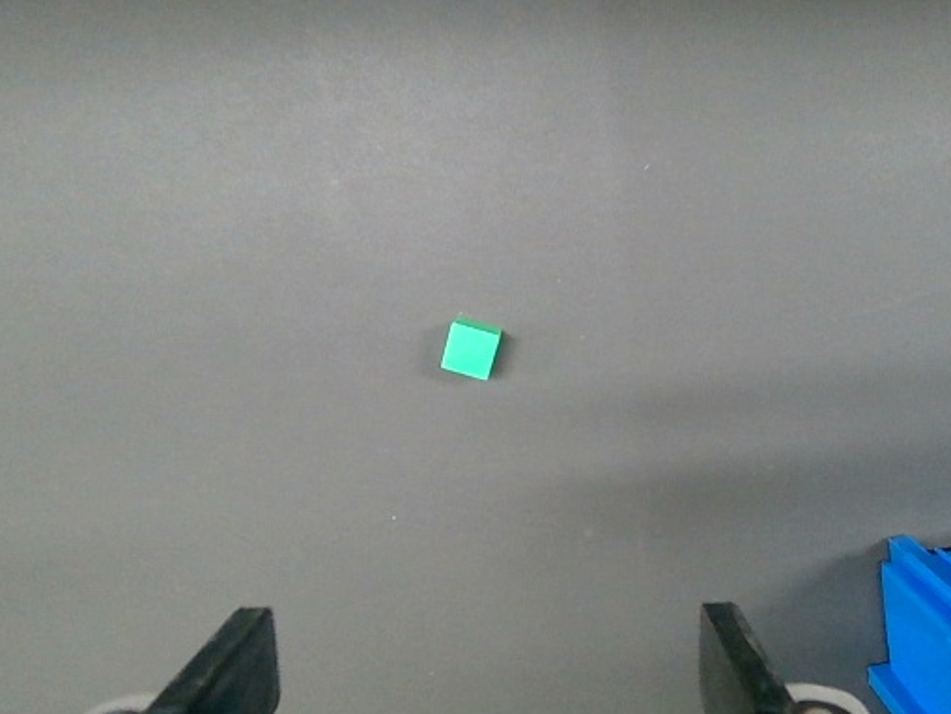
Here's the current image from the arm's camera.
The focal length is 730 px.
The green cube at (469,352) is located 40 cm from the end effector's fingertips.
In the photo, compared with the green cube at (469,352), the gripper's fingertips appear lower.
